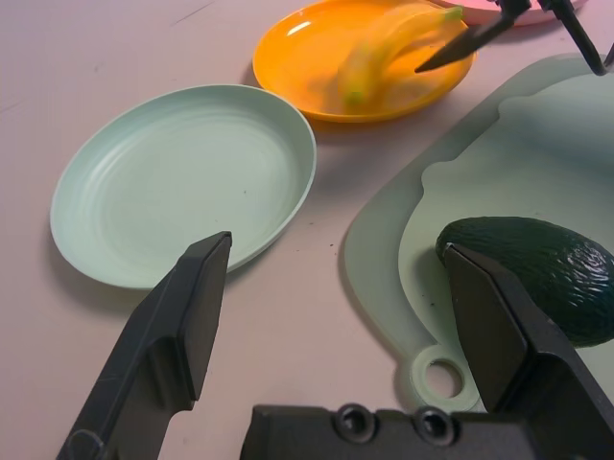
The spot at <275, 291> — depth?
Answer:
0.245 meters
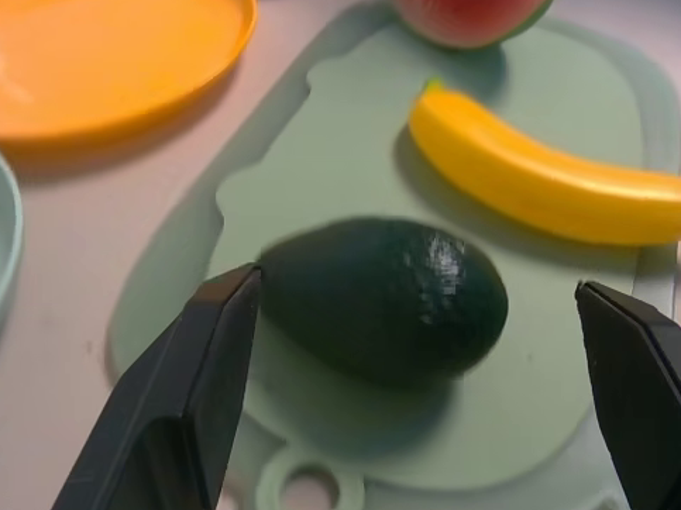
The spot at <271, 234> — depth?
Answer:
0.255 meters
